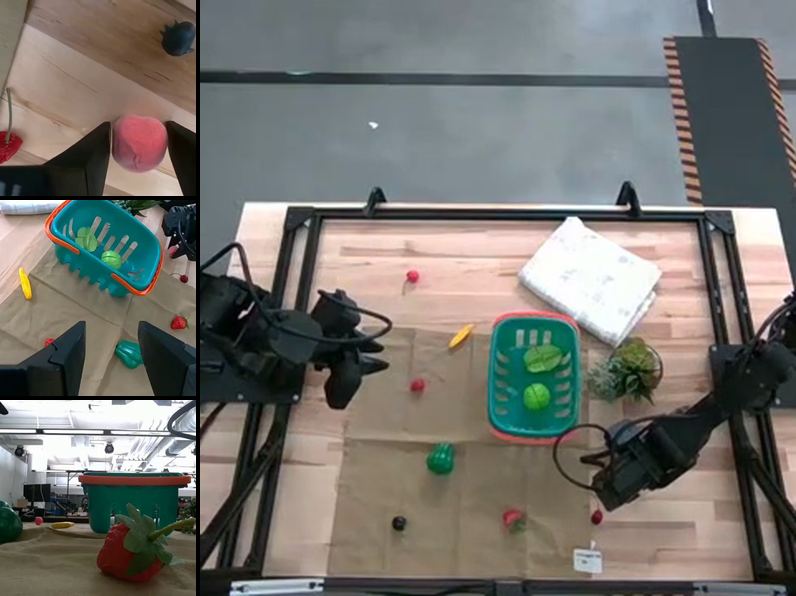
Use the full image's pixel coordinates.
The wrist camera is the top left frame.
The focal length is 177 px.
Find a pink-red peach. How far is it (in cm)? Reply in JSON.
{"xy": [139, 142], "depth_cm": 9.1}
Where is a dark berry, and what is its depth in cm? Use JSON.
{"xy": [178, 37], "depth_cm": 7.6}
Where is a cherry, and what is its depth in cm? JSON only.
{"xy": [1, 146], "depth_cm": 11.1}
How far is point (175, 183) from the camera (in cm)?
13.6
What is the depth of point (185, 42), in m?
0.076
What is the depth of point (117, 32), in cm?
8.7
